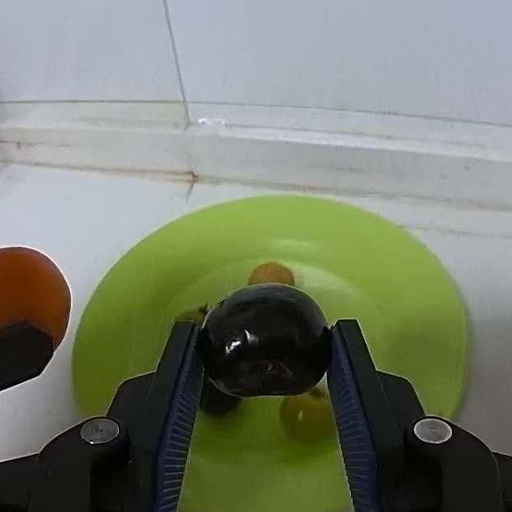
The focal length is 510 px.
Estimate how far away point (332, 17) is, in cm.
31.3
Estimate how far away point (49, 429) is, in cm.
24.9
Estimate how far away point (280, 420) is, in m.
0.229
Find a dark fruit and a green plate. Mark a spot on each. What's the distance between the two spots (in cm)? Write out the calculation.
Dark fruit: at (263, 339), depth ≈ 11.1 cm
Green plate: at (364, 269), depth ≈ 30.7 cm
Gap across the image ≈ 6.3 cm
Depth gap = 30.7 - 11.1 = 19.6 cm
Straight-line distance = √(gap across the image² + depth gap²) = √(6.3² + 19.6²) = 20.6 cm
